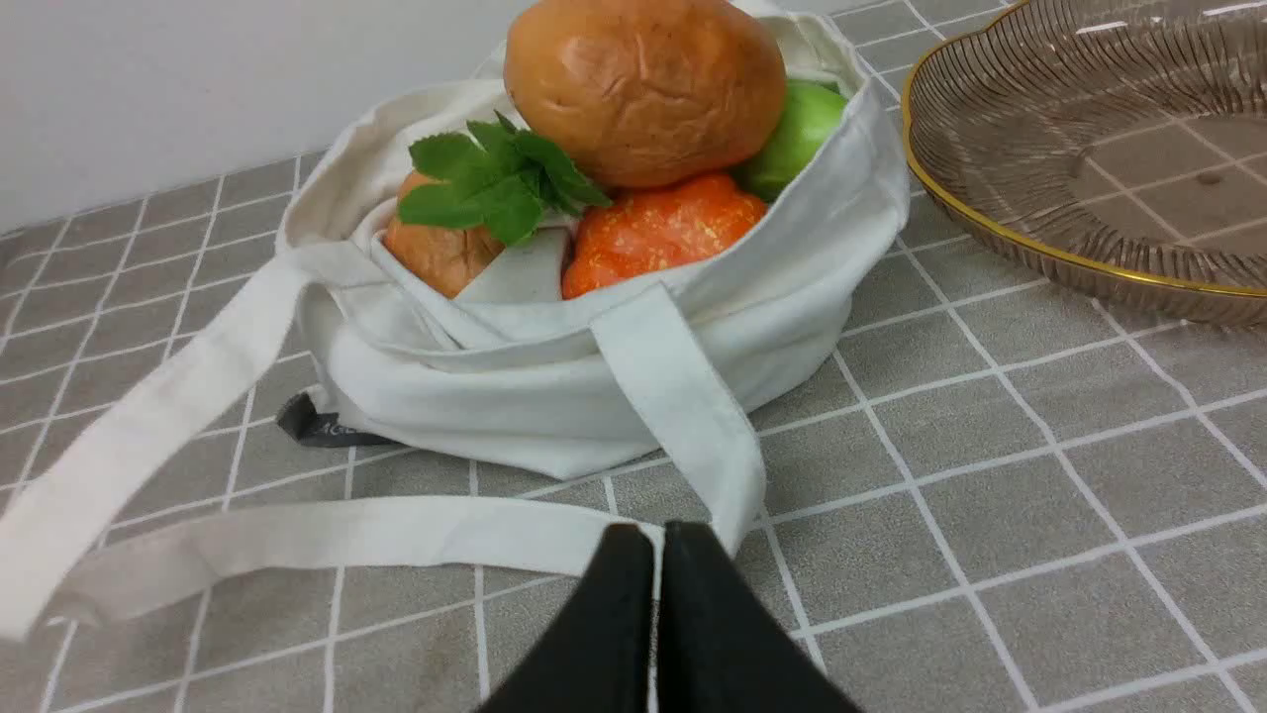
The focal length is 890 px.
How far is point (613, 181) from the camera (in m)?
0.297
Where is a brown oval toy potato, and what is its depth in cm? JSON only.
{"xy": [644, 77], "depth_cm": 27.3}
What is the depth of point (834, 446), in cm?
31.1
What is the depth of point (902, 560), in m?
0.273
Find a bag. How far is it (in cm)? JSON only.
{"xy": [512, 377], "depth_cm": 26.4}
